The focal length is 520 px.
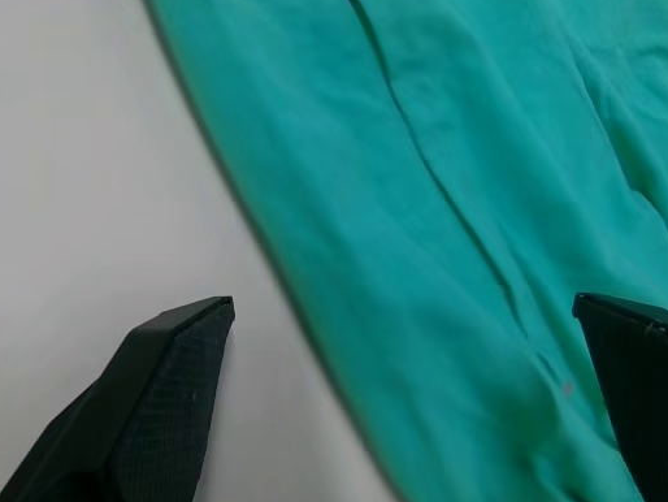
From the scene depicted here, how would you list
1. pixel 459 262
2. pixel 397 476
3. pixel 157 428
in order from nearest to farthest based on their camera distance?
pixel 157 428 → pixel 397 476 → pixel 459 262

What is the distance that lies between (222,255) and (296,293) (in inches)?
0.73

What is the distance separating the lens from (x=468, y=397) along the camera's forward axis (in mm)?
114

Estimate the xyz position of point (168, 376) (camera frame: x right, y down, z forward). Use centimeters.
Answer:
(-2.3, 1.7, 7.1)

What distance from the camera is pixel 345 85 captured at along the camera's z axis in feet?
0.465

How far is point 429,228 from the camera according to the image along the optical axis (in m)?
0.132

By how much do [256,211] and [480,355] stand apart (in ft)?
0.202

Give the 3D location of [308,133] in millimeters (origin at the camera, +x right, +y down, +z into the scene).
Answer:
(-6, -29, 128)

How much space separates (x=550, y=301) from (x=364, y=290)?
5.7 cm

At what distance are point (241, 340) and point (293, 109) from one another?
0.191 feet

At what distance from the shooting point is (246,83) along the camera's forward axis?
0.128 metres

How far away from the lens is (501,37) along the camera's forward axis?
17.8 cm

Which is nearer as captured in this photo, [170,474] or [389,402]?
[170,474]

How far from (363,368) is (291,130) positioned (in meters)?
0.059

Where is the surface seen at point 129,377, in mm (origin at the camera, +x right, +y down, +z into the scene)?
(-27, 17, 68)

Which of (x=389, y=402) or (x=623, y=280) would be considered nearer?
(x=389, y=402)

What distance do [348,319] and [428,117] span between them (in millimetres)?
67

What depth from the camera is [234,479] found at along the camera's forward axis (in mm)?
100

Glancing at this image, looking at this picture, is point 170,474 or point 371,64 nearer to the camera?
point 170,474

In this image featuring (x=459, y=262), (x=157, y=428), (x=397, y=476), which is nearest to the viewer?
(x=157, y=428)

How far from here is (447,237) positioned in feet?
0.437

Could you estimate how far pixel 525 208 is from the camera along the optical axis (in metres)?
0.149

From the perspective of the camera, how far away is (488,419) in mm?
114
